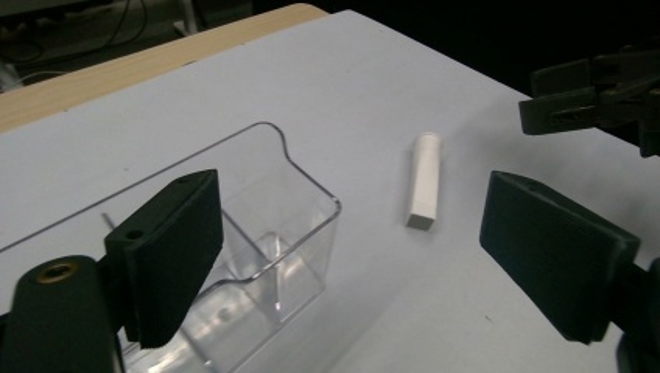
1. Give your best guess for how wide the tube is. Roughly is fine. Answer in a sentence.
The tube is roughly 21 mm across.
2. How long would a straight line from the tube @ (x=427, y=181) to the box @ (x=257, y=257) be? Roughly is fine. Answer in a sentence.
The 3D distance between the tube and the box comes to 163 mm.
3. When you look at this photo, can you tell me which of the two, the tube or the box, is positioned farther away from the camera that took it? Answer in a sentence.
Between the tube and the box, the one lying at greater depth is the tube.
